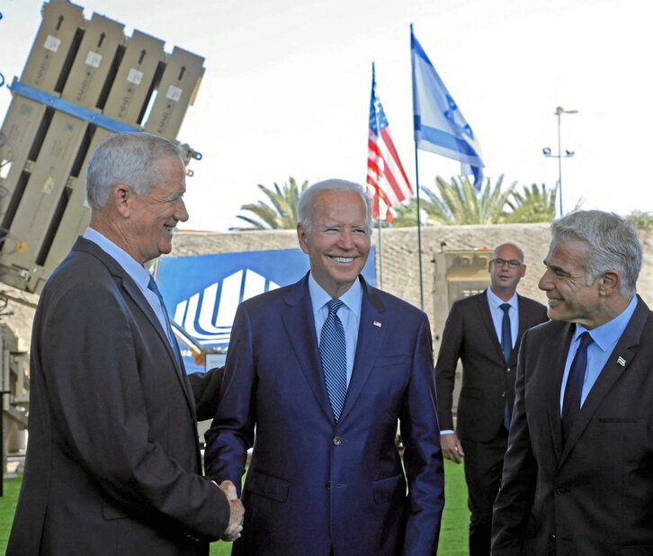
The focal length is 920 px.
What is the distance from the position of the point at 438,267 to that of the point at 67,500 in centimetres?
1093

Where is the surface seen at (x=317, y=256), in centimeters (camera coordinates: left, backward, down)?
(3, -287, -7)

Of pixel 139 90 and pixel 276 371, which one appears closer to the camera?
pixel 276 371

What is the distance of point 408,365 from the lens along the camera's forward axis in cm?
283

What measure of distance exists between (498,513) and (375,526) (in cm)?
61

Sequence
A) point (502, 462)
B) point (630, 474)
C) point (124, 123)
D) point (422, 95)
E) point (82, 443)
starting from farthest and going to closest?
1. point (422, 95)
2. point (124, 123)
3. point (502, 462)
4. point (630, 474)
5. point (82, 443)

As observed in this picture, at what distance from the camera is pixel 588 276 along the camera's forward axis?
2.85m

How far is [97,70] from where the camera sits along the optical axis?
29.9 feet

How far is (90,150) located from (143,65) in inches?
39.9

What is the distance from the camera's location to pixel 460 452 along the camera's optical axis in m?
5.43

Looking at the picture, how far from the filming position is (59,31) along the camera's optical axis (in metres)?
9.02

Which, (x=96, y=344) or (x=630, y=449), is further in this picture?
(x=630, y=449)

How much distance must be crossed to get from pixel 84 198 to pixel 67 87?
3.60 feet

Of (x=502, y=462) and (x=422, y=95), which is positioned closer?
(x=502, y=462)

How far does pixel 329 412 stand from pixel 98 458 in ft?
2.53

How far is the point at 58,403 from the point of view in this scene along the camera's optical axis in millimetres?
2197

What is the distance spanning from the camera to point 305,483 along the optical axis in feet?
8.87

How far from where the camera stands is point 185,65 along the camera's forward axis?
30.4ft

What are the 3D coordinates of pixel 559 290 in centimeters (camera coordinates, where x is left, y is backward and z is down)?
(-74, -290, 4)

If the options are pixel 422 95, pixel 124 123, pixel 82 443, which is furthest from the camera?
pixel 422 95

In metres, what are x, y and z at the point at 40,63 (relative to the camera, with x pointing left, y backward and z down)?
(2.81, -8.98, -2.10)

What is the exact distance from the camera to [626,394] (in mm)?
2748

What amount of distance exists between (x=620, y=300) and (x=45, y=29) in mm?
7570
